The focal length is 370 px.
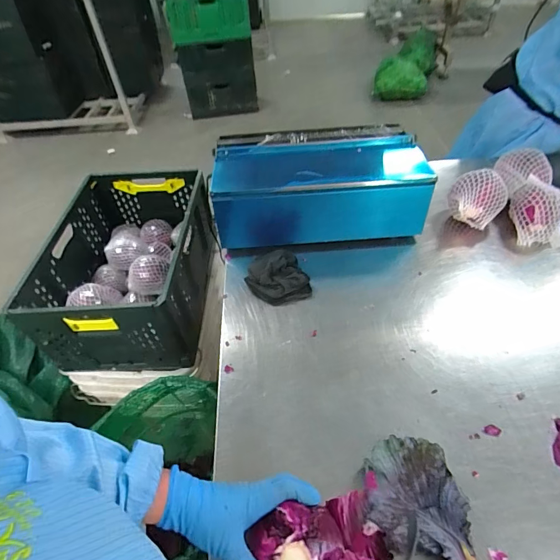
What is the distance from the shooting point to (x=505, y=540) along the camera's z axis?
1.648ft

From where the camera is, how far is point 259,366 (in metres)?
0.705

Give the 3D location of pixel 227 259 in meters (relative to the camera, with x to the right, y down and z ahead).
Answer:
(-0.132, -0.050, 0.920)

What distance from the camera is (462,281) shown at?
835mm

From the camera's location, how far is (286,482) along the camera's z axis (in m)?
0.446

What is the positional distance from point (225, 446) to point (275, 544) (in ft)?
0.691

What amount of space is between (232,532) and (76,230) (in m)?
1.115

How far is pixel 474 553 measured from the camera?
1.575ft

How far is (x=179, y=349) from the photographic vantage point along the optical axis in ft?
3.396

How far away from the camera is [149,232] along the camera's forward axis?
4.575 ft

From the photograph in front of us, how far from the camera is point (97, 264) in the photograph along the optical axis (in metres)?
1.291

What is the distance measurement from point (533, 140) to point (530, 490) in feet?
3.379

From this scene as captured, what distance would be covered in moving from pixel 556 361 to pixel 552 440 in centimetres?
16.5

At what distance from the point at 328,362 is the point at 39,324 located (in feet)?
2.383

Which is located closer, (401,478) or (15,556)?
(15,556)

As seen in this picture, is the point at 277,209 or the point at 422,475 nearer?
the point at 422,475

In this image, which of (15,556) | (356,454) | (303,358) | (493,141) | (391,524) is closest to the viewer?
(15,556)

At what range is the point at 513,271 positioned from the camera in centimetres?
85.8

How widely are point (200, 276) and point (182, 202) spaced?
1.041 ft

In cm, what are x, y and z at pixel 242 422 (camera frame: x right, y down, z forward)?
(-6.5, 24.5, 63.4)

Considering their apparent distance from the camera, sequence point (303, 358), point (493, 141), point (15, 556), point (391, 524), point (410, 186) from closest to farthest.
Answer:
point (15, 556) → point (391, 524) → point (303, 358) → point (410, 186) → point (493, 141)

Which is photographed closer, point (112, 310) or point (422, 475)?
point (422, 475)

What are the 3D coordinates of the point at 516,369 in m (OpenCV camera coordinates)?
(0.434, 0.164, 0.678)
